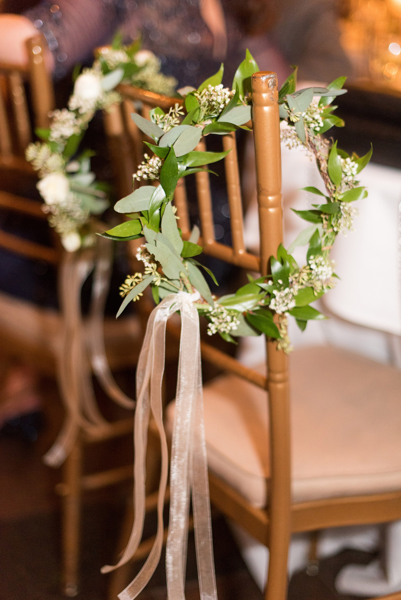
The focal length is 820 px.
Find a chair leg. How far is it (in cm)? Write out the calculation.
Location: (71, 519)
Endpoints: (68, 596), (77, 439)
Span in pixels = √((77 − 68)² + (596 − 439)²) = 157 px
Actual span ≈ 25.3 cm
Distance = focal length × actual span / span in pixels = 820 × 25.3 / 157 = 132.1 cm
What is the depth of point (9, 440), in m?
1.701
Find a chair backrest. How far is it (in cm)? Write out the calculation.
Location: (246, 262)
Endpoints: (253, 75), (289, 532)
Span in pixels = √((289 − 253)² + (532 − 75)²) = 458 px
Actual span ≈ 50.2 cm
Distance = focal length × actual span / span in pixels = 820 × 50.2 / 458 = 89.9 cm
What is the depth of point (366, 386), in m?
1.097
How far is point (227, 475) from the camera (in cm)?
97.9
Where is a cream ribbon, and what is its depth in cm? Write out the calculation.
Location: (81, 351)
Endpoints: (57, 466), (101, 237)
Span in pixels = √((101 − 57)² + (466 − 237)²) = 233 px
Actual span ≈ 36.6 cm
Distance = focal length × actual span / span in pixels = 820 × 36.6 / 233 = 128.8 cm
